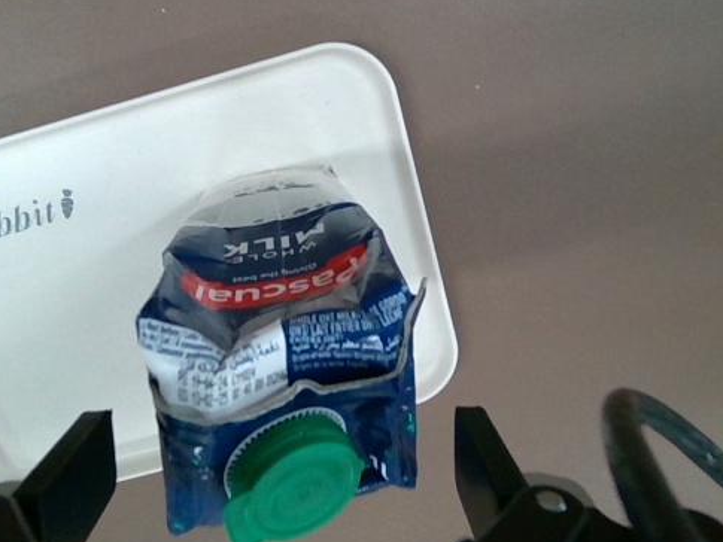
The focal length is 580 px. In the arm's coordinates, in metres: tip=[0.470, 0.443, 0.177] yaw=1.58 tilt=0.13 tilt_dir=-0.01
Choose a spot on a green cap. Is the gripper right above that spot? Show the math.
Green cap: at (297, 472)
Where the gripper would land: (284, 417)
Offset right in the picture ≈ 0.005 m
Offset up in the picture ≈ 0.010 m, after correcting for the viewing angle (in raw pixels, the point is below the landing spot)
Picture right, in the arm's axes = (cos(yaw), sin(yaw)) = (cos(1.58), sin(1.58)) = (-0.009, 1.000)
Picture up, in the arm's axes = (-sin(yaw), cos(yaw)) = (-1.000, -0.009)
Move = offset right · picture right + offset up · picture up = 0.005 · (-0.009, 1.000) + 0.010 · (-1.000, -0.009) = (-0.010, 0.005) m
Target = tip + move = (0.470, 0.443) + (-0.010, 0.005) = (0.460, 0.448) m
Distance to move = √((-0.010)² + 0.005²) = 0.011 m
Lined up (within 0.02 m)? 0.011 < 0.02, so yes
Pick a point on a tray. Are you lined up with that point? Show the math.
Tray: at (15, 246)
Where the gripper would land: (284, 417)
Offset right in the picture ≈ -0.160 m
Offset up in the picture ≈ 0.000 m
Picture right, in the arm's axes = (cos(yaw), sin(yaw)) = (cos(1.58), sin(1.58)) = (-0.009, 1.000)
Picture up, in the arm's axes = (-sin(yaw), cos(yaw)) = (-1.000, -0.009)
Move = offset right · picture right + offset up · picture up = -0.160 · (-0.009, 1.000) + 0.000 · (-1.000, -0.009) = (0.001, -0.160) m
Target = tip + move = (0.470, 0.443) + (0.001, -0.160) = (0.471, 0.283) m
Distance to move = √(0.001² + (-0.160)²) = 0.160 m
Lined up (within 0.02 m)? 0.160 ≥ 0.02, so no
